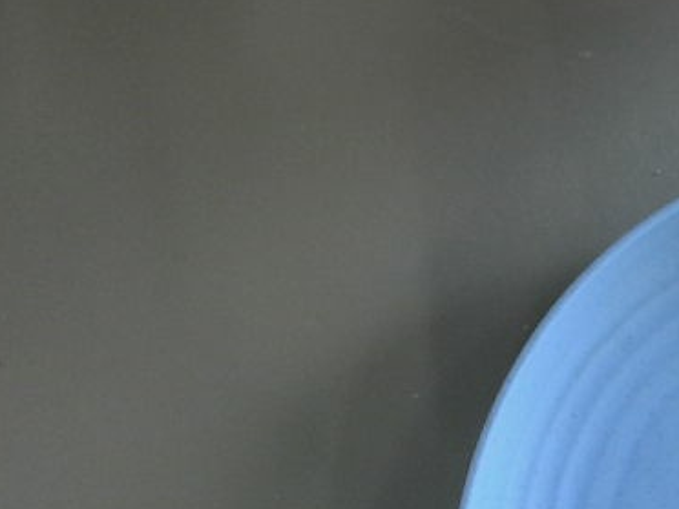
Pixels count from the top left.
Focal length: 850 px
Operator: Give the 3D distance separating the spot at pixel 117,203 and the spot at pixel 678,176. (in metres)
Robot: 0.154 meters.
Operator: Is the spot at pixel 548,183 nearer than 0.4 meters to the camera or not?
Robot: Yes.
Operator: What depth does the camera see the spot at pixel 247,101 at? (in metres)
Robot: 0.232 meters.
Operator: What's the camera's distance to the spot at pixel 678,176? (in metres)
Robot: 0.232 meters.
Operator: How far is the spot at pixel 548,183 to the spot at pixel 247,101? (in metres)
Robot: 0.086 meters.
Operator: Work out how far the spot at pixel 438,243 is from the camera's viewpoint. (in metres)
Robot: 0.230 meters.
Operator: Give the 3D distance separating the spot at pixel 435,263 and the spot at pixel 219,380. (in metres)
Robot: 0.065 meters.
